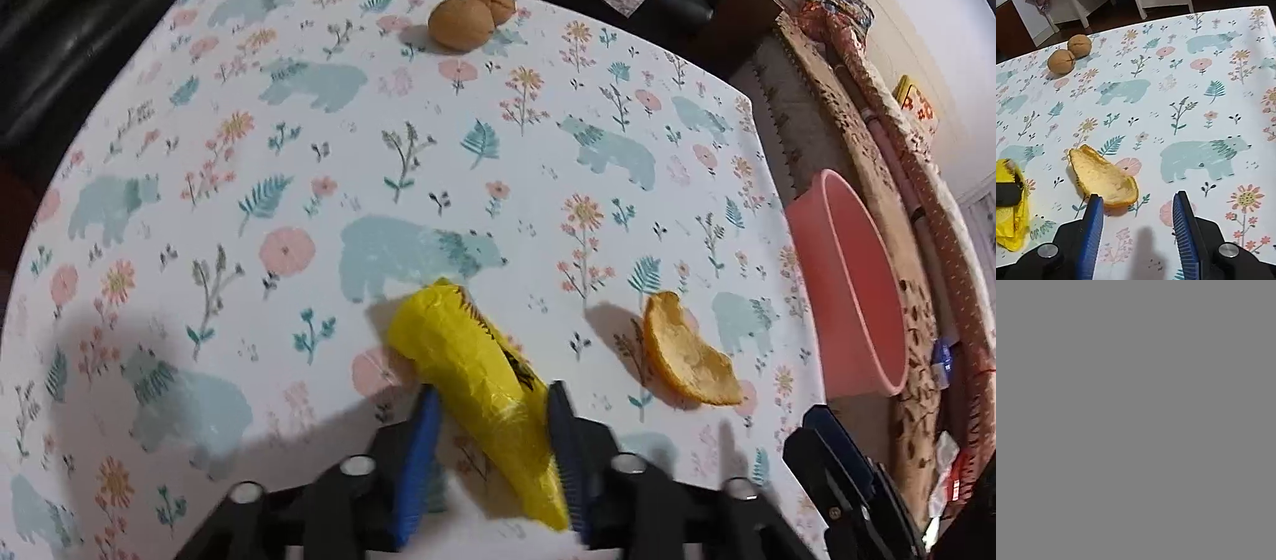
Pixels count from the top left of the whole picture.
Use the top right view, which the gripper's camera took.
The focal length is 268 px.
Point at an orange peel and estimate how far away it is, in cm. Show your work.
Location: (1104, 178)
Endpoints: (1086, 199), (1111, 163)
Apparent size = sqrt((1111 - 1086)**2 + (199 - 163)**2) = 44 px
Real size ~ 3.2 cm
Depth = focal length * real size / apparent size = 268 * 3.2 / 44 = 19.5 cm
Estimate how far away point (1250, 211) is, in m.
0.146
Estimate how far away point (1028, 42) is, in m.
1.161
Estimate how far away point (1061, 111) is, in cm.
29.1
